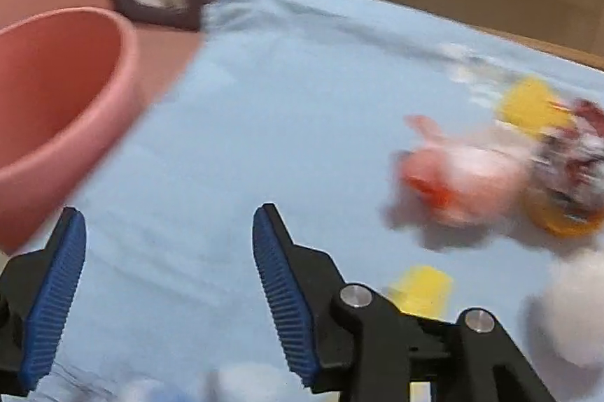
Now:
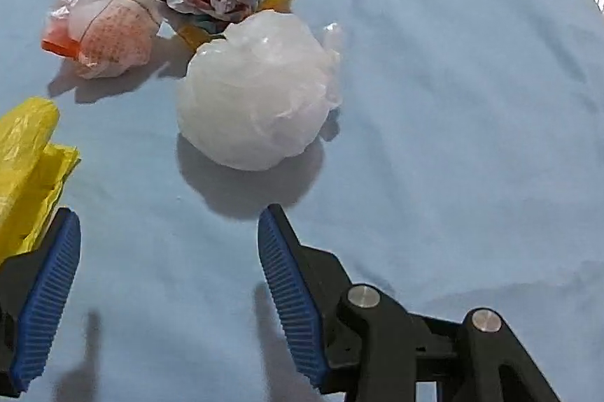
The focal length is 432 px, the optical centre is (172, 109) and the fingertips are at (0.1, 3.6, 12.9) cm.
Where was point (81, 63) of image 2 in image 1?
[451, 216]
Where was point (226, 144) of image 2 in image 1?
[587, 352]
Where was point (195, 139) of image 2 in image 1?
[559, 337]
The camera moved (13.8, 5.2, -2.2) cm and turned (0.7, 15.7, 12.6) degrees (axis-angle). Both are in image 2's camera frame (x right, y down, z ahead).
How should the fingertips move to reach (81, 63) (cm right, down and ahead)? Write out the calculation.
Same point in image 1: (451, 216)
Lens distortion: too large to triangulate
Depth by eye ≈ 22.1 cm
Right of the camera = (x − centre x) × depth ÷ focal length = (81 − 172) × 22.1 ÷ 432 = -4.7 cm
Down from the camera = (y − centre y) × depth ÷ focal length = (63 − 109) × 22.1 ÷ 432 = -2.4 cm
From the fingertips = (right, down, depth) − fingertips = (-4.7, -2.4, 22.1) − (0.1, 3.6, 12.9) = (-4.8, -6.0, 9.2) cm
If I closed now, would that point be between the fingertips? no
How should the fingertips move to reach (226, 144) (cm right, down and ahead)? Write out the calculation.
Same point in image 1: (587, 352)
Lens distortion: too large to triangulate
Depth by eye ≈ 15.5 cm
Right of the camera = (x − centre x) × depth ÷ focal length = (226 − 172) × 15.5 ÷ 432 = 1.9 cm
Down from the camera = (y − centre y) × depth ÷ focal length = (144 − 109) × 15.5 ÷ 432 = 1.3 cm
From the fingertips = (right, down, depth) − fingertips = (1.9, 1.3, 15.5) − (0.1, 3.6, 12.9) = (1.8, -2.3, 2.6) cm
If I closed now, would that point be between the fingertips? no
